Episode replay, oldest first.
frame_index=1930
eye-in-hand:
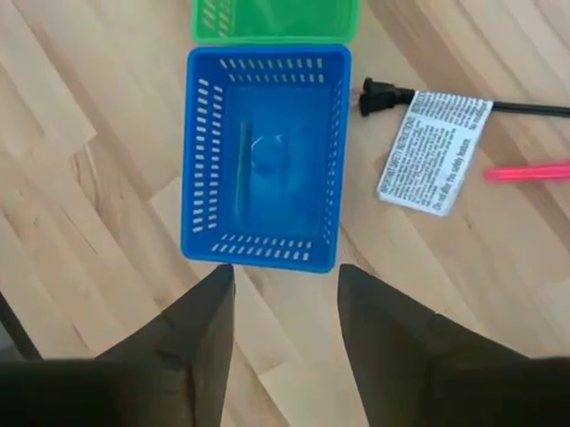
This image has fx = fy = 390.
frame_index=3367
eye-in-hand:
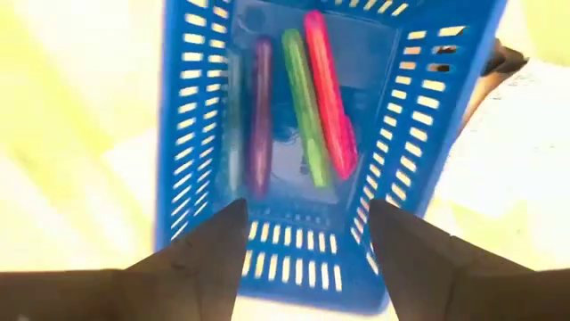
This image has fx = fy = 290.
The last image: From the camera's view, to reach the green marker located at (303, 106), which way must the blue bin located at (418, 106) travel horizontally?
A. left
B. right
A
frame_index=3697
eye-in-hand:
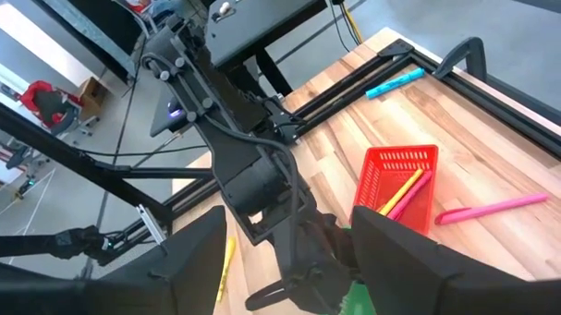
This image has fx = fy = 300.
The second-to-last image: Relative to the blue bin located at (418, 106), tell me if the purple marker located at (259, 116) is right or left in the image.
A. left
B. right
A
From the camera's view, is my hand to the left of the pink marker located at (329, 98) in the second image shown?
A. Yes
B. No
A
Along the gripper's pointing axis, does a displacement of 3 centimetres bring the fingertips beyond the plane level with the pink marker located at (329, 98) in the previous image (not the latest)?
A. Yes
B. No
B
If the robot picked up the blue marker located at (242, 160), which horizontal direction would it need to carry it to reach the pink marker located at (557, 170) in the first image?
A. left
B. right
B
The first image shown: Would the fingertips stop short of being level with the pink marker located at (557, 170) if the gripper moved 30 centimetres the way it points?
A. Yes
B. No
B
